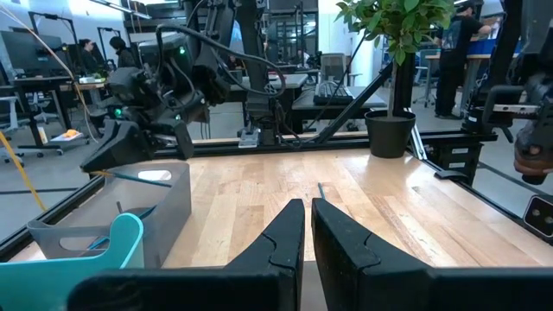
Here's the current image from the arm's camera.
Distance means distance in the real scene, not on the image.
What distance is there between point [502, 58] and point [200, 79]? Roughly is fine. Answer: ~0.73 metres
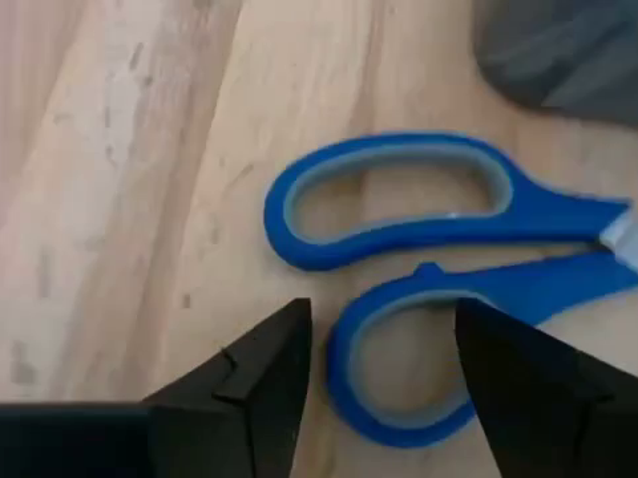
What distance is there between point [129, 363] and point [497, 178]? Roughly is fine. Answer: ~0.11 metres
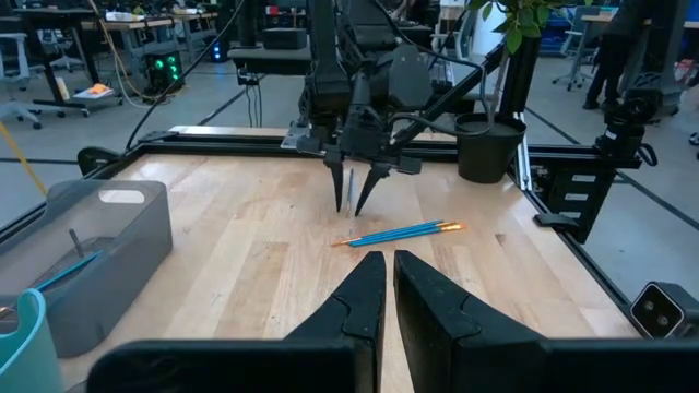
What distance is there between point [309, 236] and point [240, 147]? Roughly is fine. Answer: ~0.33 metres
